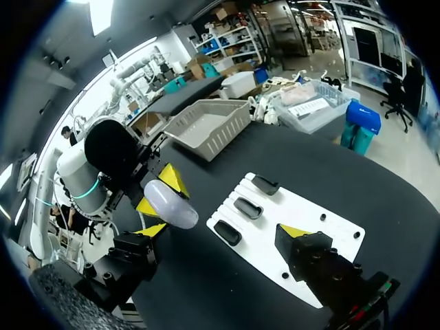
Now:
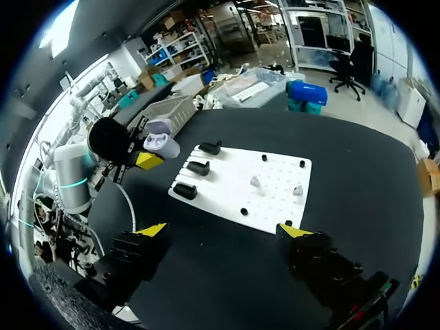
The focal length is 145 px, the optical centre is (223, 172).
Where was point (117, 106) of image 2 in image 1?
[163, 89]
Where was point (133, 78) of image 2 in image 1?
[182, 64]
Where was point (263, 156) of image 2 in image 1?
[323, 215]
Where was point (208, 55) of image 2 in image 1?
[261, 52]
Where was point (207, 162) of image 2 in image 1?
[260, 207]
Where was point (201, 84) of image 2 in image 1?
[253, 82]
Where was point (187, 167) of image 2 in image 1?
[235, 203]
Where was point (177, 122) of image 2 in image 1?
[227, 132]
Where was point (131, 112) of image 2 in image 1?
[176, 100]
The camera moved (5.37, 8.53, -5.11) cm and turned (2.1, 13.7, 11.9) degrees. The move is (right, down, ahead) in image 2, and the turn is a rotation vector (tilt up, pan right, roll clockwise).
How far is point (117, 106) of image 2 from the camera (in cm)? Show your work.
Match in image 1: (163, 89)
Lens distortion: too large to triangulate
Depth by eye ≈ 240.9 cm
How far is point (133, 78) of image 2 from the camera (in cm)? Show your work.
Match in image 1: (182, 64)
Lens distortion: too large to triangulate
Depth by eye ≈ 314.0 cm
